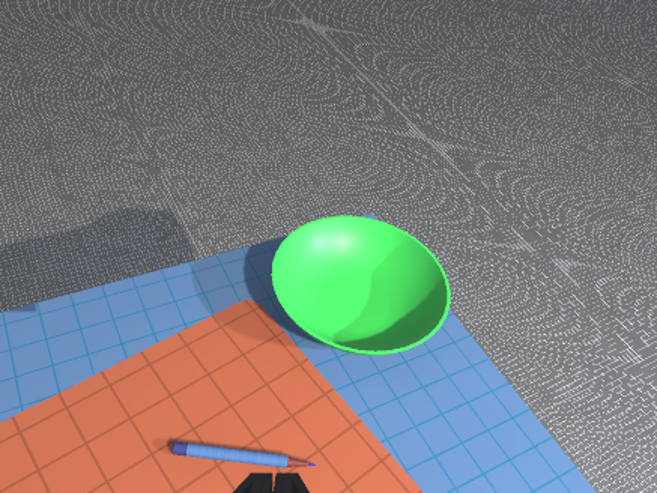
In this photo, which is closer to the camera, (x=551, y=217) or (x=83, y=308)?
(x=83, y=308)

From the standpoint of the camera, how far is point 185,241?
5.245ft

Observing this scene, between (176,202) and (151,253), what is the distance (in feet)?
0.728

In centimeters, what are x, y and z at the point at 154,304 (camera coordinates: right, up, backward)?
(-17.1, -5.7, -54.4)

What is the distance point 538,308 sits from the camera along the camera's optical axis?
162.9 centimetres

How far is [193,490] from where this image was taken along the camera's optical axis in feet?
1.405

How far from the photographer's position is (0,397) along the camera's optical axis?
45.5cm

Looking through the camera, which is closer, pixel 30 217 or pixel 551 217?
pixel 30 217

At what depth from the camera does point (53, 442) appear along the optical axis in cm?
43.6

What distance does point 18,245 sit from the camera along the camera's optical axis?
149.3 cm

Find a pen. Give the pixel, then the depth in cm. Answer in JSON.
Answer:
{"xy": [236, 456], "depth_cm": 44.3}

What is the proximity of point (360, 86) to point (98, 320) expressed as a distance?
1.998 m

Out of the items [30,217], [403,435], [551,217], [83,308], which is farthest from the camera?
[551,217]

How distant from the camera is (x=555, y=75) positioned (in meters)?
2.680

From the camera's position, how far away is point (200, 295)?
1.840 feet

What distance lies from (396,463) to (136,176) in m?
1.501

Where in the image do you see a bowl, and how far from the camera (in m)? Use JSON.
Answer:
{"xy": [360, 286], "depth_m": 0.597}

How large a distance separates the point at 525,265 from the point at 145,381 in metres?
1.475

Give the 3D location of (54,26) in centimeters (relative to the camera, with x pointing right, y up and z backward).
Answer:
(-113.5, 91.3, -232.1)
